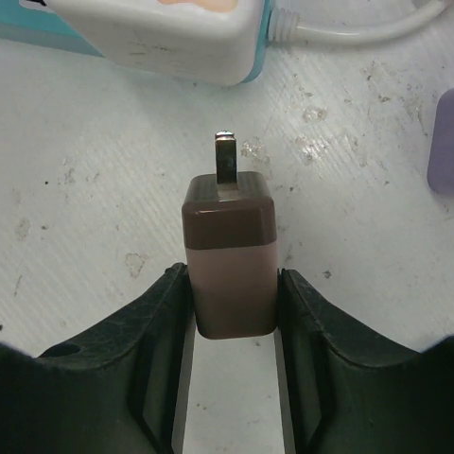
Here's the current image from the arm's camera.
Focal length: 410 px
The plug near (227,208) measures 2.6cm across.
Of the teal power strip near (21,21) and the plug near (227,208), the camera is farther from the teal power strip.
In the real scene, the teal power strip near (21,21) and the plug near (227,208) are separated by 12.3cm, point to point.
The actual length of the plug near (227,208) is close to 6.3cm.
